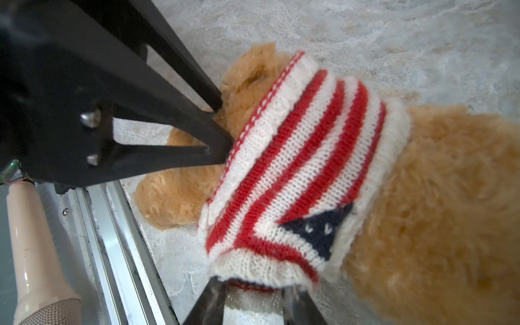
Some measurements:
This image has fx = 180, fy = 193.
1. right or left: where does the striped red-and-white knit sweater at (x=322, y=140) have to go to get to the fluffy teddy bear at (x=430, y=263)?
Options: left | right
right
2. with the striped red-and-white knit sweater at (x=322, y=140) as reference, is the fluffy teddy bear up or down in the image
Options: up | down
down
